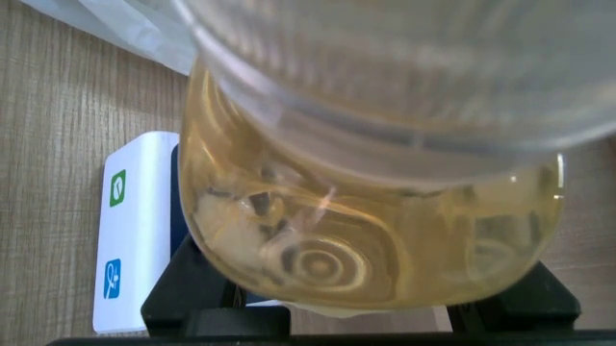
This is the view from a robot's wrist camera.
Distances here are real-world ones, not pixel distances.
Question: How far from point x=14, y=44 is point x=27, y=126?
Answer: Around 1.8 inches, point to point.

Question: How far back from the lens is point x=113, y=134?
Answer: 7.4 inches, roughly.

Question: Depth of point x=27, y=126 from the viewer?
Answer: 6.2 inches from the camera.

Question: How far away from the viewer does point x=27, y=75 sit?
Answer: It's roughly 6.5 inches from the lens.

